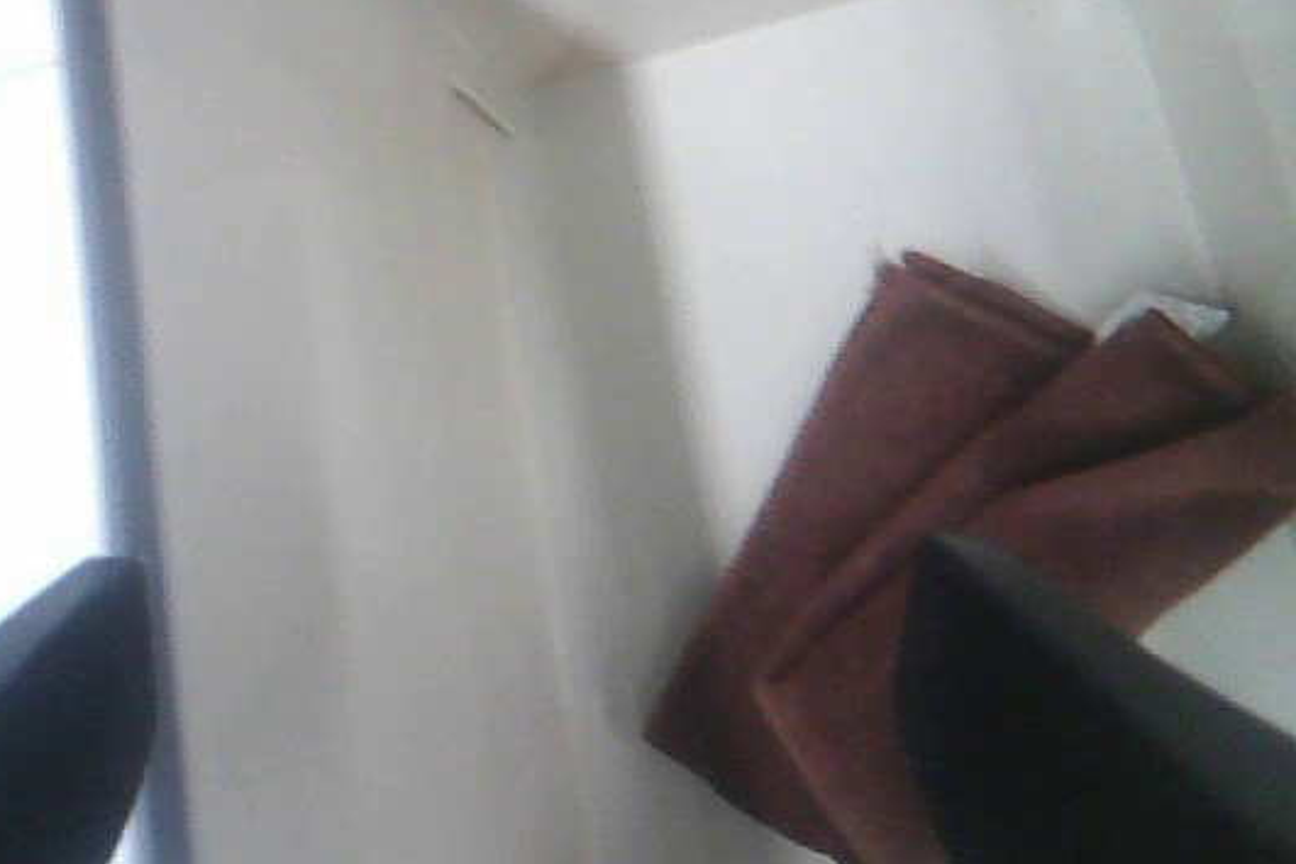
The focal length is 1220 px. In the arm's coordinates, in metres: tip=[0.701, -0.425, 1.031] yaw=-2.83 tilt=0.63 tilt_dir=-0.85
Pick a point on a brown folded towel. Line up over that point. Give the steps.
Brown folded towel: at (845, 682)
Spot straight below the gripper: (737, 595)
Gap right in the image ≈ 0.030 m
Gap up in the image ≈ -0.023 m
Image right, in the arm's axes = (cos(yaw), sin(yaw)) = (cos(-2.83), sin(-2.83)) = (-0.952, -0.307)
Image up, in the arm's axes = (-sin(yaw), cos(yaw)) = (0.307, -0.952)
Move = gap right × image right + gap up × image up = 0.030 × (-0.952, -0.307) + (-0.023) × (0.307, -0.952) = (-0.036, 0.013) m
Target = tip + move = (0.701, -0.425) + (-0.036, 0.013) = (0.665, -0.412) m
Distance to move = √((-0.036)² + 0.013²) = 0.038 m
Lined up already (within 0.02 m)? 0.038 ≥ 0.02, so no
